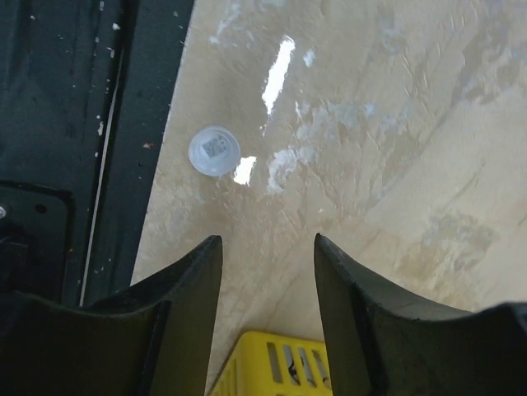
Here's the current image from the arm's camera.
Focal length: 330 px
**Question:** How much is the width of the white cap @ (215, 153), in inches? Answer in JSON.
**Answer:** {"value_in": 1.3}

